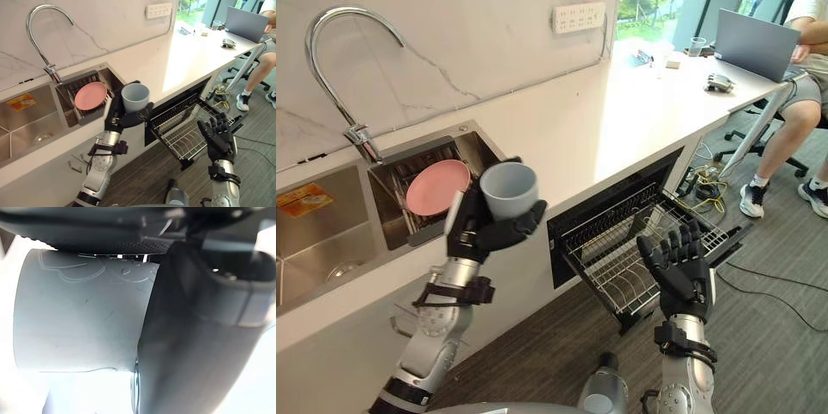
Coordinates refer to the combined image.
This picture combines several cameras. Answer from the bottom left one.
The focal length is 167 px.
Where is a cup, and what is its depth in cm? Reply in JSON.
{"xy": [80, 320], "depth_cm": 7.5}
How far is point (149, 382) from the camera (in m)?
0.07
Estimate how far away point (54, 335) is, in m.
0.07
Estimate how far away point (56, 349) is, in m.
0.07
